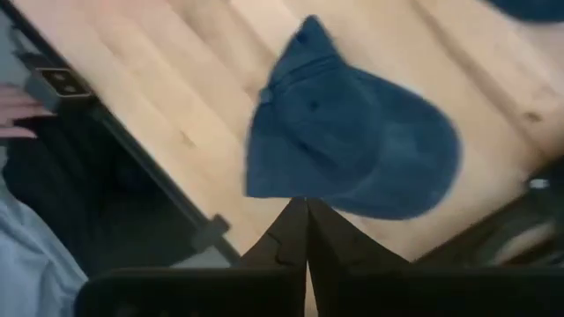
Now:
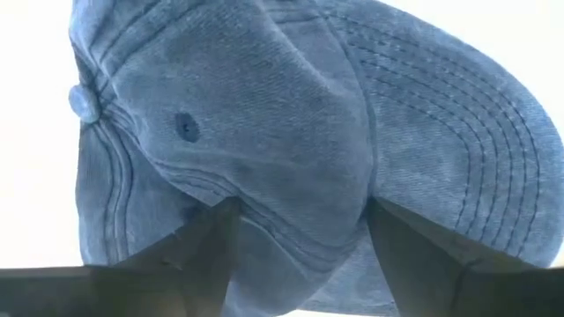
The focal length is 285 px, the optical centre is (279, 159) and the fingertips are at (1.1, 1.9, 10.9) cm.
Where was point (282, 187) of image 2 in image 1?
[343, 134]
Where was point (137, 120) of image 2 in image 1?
[293, 101]
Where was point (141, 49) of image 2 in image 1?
[307, 78]
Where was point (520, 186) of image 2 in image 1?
[443, 151]
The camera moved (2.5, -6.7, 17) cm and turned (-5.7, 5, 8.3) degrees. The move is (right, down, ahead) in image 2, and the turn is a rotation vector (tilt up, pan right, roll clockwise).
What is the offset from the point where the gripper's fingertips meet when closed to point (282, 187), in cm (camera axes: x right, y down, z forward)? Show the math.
Match in image 1: (343, 134)
Lens distortion: small
Without the rotation = (343, 134) rotated by (5.7, -5, -8.3) degrees = (312, 99)
Shift in y = 99 - 187 = -88 px
Pixels from centre = 99 - 159 = -60 px
Depth = (focal length · move down - pixels from centre · move ahead) / shift = (285 · (-6.7) - (-60) · 17) / (-88) = (-1909.5 - (-1020)) / (-88) = -889.5 / (-88) = 10.1 cm
Right of the camera = (x - centre x) · depth / focal length = (282 - 279) · 10.1 / 285 = 0.1 cm
Down from the camera = (y - centre y) · depth / focal length = (187 - 159) · 10.1 / 285 = 1.0 cm
Offset = (right, down, depth) - fingertips = (0.1, 1.0, 10.1) - (1.1, 1.9, 10.9) = (-1.0, -0.9, -0.8) cm
Between the fingers? maybe
